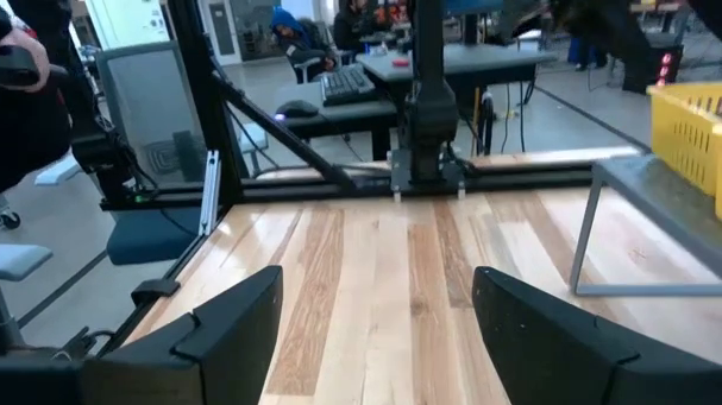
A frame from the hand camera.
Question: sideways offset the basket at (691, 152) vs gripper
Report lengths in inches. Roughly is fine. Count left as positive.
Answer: -10

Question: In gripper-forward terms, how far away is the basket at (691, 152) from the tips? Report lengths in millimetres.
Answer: 181

